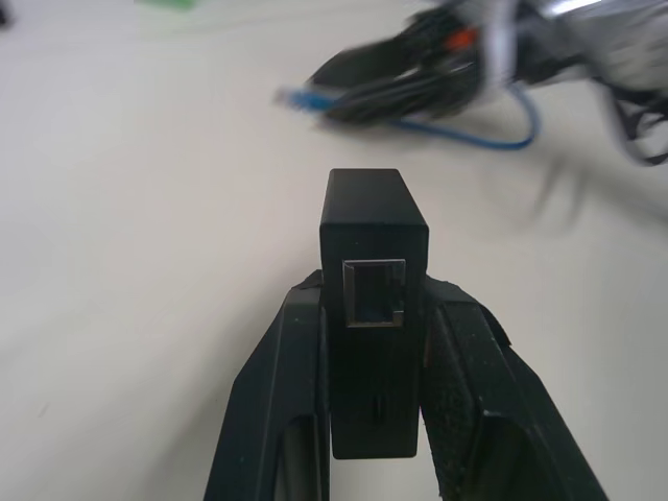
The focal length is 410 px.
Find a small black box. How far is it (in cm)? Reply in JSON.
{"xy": [375, 273], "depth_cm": 7.8}
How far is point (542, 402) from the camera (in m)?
0.060
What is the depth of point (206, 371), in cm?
14.1
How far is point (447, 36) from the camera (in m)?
0.257
